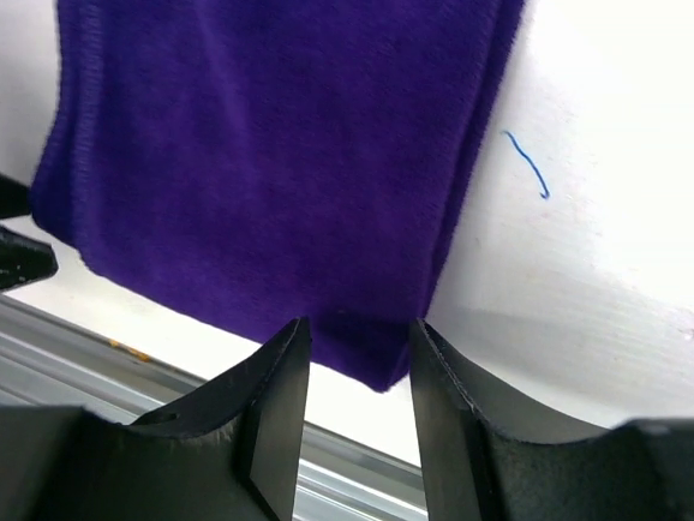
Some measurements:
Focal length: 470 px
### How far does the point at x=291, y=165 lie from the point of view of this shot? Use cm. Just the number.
15.3

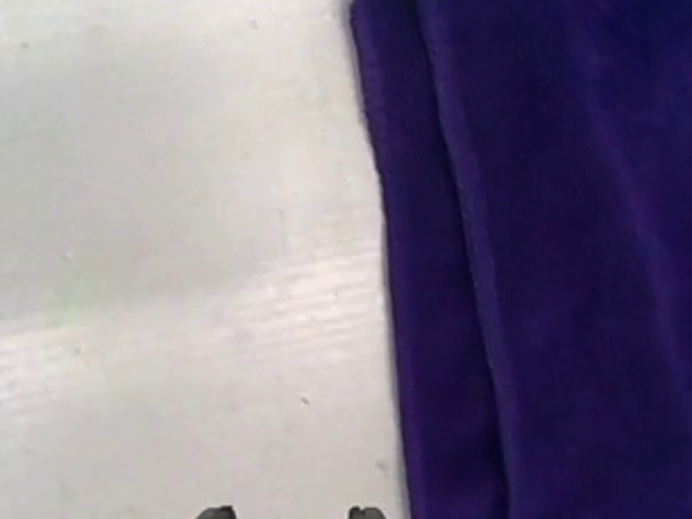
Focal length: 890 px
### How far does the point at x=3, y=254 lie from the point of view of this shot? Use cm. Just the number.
22.6

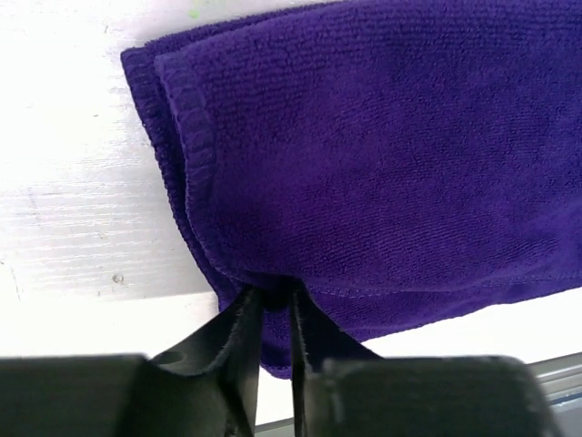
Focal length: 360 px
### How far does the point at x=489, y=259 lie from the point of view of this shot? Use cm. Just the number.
15.8

